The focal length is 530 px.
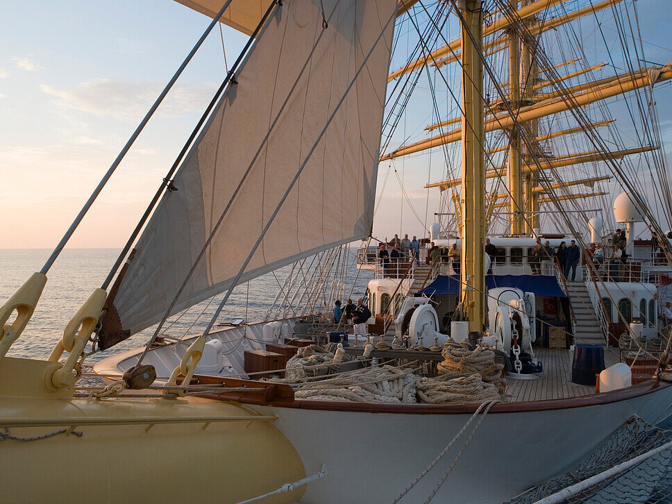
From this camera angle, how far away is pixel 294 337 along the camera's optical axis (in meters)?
14.6

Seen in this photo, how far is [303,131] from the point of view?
5.84 metres

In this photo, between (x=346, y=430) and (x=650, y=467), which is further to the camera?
(x=650, y=467)

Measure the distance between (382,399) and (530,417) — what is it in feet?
5.28

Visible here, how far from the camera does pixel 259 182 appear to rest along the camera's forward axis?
204 inches

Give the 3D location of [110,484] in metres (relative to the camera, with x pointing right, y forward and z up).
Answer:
(-1.35, 3.20, -1.39)

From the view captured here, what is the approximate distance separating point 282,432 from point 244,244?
175cm

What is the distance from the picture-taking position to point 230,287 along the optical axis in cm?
467

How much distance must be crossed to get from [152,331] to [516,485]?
2048 centimetres

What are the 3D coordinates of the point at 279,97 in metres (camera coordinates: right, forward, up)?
(-0.57, 5.37, 1.55)

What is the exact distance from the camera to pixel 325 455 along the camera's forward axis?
198 inches

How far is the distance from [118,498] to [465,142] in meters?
9.62

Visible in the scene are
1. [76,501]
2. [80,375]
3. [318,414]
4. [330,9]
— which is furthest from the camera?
[330,9]

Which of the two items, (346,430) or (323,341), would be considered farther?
(323,341)

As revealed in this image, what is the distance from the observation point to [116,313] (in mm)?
4003

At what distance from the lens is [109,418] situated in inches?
132

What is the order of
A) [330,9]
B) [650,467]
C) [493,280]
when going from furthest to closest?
[493,280] → [650,467] → [330,9]

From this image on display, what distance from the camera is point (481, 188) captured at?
11060mm

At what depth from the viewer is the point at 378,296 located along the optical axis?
17.8 m

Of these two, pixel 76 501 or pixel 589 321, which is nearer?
pixel 76 501

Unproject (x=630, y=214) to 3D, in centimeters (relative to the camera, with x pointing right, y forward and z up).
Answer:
(1082, 1947, 137)

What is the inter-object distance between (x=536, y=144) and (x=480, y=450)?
14.5 m

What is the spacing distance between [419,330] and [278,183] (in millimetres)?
5669
